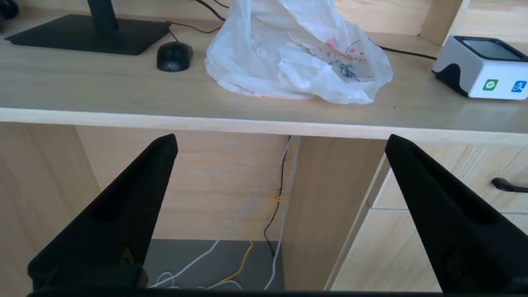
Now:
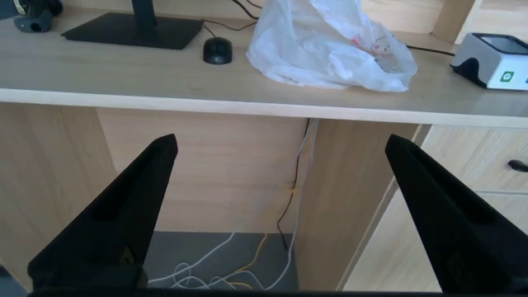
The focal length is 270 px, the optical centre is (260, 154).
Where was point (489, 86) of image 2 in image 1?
[471, 95]
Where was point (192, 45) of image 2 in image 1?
[151, 50]
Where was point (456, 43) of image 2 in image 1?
[443, 46]
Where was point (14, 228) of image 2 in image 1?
out of view
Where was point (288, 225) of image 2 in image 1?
[275, 233]
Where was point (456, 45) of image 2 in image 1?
[442, 48]
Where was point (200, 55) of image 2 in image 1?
[154, 62]
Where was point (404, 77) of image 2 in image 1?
[371, 87]
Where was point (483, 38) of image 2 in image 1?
[465, 42]
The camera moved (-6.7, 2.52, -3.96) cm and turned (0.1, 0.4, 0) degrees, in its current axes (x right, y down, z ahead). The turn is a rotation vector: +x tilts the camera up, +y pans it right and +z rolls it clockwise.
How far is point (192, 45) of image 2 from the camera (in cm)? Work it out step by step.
Match in image 1: (151, 50)
Lens distortion: small
Corrected for the turn = (151, 50) rotated by (-0.1, -0.4, 0) degrees = (149, 50)
Shift in x = 149 - 192 = -43 px
Pixels from centre = 149 - 260 = -111 px
Depth = (focal length · move right - pixels from centre · move ahead) / shift = (270 · (-6.7) - (-111) · (-3.96)) / (-43) = (-1809 - 439.56) / (-43) = -2248.56 / (-43) = 52.3 cm
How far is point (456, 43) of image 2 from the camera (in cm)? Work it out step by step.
Match in image 1: (443, 46)
Lens distortion: small
Corrected for the turn = (443, 46) rotated by (-0.1, -0.4, 0) degrees = (440, 47)
Shift in x = 440 - 456 = -16 px
Pixels from centre = 440 - 260 = 180 px
Depth = (focal length · move right - pixels from centre · move ahead) / shift = (270 · (-6.7) - 180 · (-3.96)) / (-16) = (-1809 - (-712.8)) / (-16) = -1096.2 / (-16) = 68.5 cm
